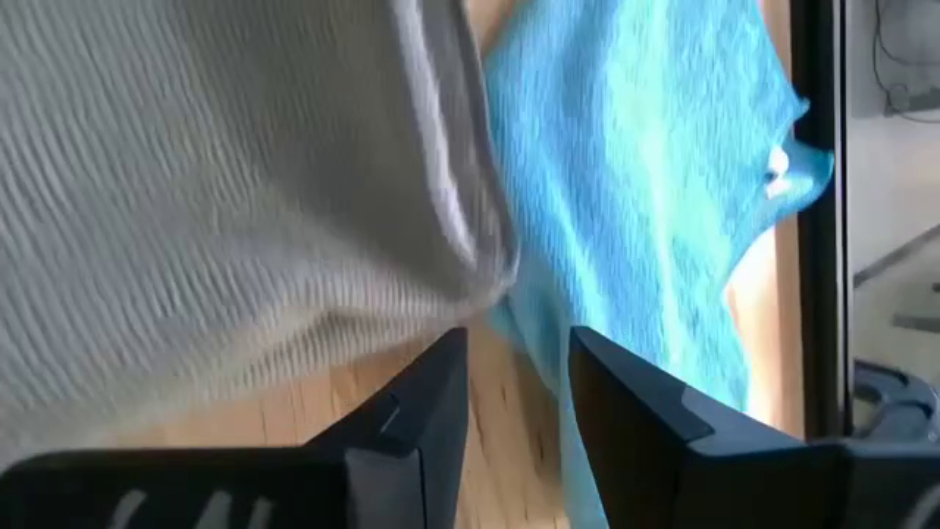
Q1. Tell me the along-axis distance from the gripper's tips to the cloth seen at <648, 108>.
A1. 0.097 m

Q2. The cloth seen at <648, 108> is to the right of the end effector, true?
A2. yep

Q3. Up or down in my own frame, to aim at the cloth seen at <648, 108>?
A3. up

